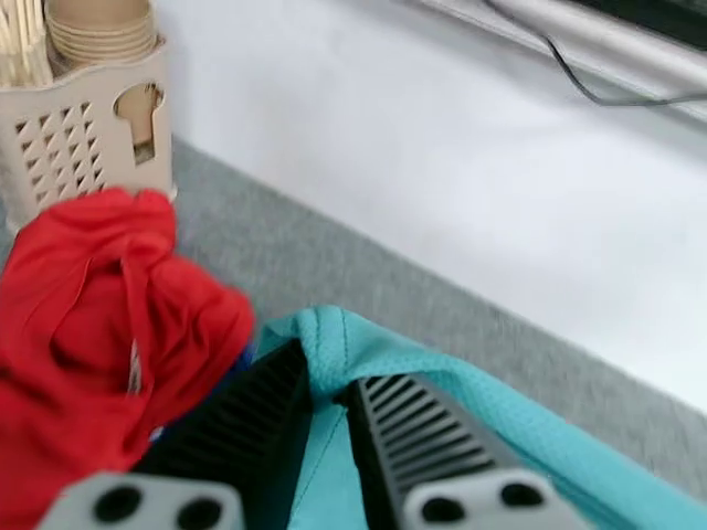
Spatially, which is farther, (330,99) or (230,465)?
(330,99)

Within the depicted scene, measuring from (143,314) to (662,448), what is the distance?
1.417 ft

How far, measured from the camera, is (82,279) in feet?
1.20

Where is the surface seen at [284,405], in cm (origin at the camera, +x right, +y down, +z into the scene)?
(-1.4, 2.8, 10.1)

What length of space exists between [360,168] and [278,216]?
0.321 ft

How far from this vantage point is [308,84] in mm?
463

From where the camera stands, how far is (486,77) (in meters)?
0.39

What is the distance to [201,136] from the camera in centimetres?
55.9

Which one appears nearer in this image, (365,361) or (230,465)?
(230,465)

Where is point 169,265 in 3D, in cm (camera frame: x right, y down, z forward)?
(-14.6, 0.0, 39.6)

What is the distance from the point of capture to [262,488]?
0.263 ft

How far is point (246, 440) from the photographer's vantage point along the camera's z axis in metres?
0.09

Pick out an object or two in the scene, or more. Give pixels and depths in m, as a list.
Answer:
- crumpled red shirt [101, 332]: 0.349 m

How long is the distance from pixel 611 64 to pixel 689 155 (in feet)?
0.31

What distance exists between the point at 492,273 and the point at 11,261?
0.40 meters

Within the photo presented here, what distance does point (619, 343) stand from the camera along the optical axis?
464 millimetres

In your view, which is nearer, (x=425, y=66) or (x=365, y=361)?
(x=365, y=361)

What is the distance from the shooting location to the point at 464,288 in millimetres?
500
